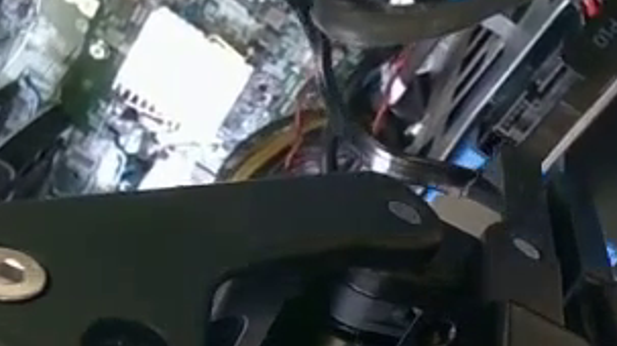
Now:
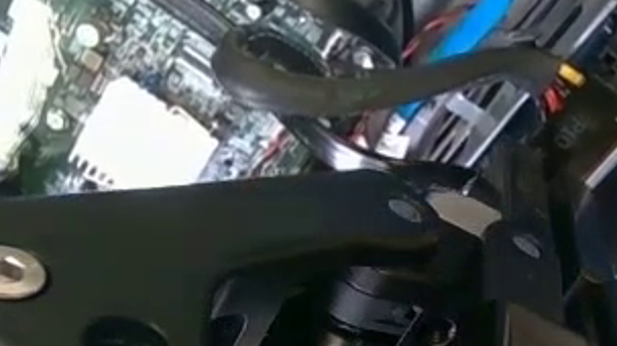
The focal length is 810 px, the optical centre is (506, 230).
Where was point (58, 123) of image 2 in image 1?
[99, 53]
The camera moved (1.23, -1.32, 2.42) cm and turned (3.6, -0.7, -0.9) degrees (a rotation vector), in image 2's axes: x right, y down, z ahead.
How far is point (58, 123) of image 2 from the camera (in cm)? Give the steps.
In image 1: (99, 53)
Lens distortion: small
With the camera's turn undone = (99, 53) rotated by (-3.6, 0.7, 0.9) degrees = (118, 100)
Shift in x = 118 - 58 = 60 px
Pixels from centre = 118 - 506 = -388 px
Depth = (focal length * move right - pixels from centre * move ahead) / shift = (810 * 1.23 - (-388) * 2.42) / 60 = (996.3 - (-938.96)) / 60 = 1935.26 / 60 = 32.3 cm
